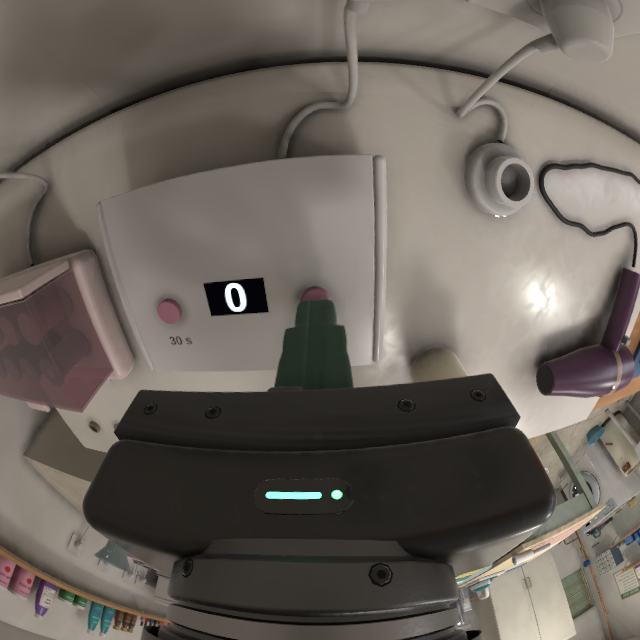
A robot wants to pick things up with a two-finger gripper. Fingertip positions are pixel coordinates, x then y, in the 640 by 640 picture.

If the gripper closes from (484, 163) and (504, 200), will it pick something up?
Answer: No

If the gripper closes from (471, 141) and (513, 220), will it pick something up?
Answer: Yes

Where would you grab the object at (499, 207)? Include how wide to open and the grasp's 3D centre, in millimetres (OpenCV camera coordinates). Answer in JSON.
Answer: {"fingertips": [[489, 227], [494, 132]], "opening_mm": 89, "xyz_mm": [154, -124, 205]}

